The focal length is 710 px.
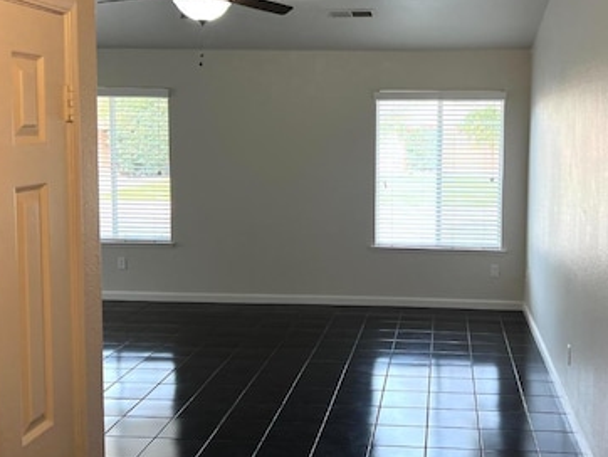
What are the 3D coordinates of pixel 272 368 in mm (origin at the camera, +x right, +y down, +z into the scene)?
(-218, 1027, 5358)

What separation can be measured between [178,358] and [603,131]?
12.1 feet

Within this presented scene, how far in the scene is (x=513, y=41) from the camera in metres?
6.38

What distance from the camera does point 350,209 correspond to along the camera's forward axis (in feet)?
23.4

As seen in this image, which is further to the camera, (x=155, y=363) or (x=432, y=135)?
(x=432, y=135)

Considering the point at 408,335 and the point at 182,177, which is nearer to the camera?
the point at 408,335

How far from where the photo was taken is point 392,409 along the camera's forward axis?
4493 mm

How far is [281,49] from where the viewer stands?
702 cm

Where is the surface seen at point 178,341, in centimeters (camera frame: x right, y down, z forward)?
(-103, 94, 614)

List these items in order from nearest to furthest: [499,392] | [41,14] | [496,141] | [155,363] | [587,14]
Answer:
[41,14], [587,14], [499,392], [155,363], [496,141]

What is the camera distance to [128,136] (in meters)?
7.46

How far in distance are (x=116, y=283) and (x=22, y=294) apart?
614 cm

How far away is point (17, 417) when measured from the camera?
1.74 metres

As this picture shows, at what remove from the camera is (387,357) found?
556 cm

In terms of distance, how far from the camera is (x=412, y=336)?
6114 millimetres

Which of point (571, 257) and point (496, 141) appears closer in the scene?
point (571, 257)

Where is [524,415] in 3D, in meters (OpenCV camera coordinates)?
(1.36, 1.15, 4.31)

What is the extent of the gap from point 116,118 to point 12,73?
19.7 ft

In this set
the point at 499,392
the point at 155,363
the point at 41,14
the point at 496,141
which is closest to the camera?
the point at 41,14

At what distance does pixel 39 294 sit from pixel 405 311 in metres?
5.47

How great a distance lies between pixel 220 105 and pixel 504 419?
4.32 meters

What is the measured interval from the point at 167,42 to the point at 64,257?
5.55m

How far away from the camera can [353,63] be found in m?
6.95
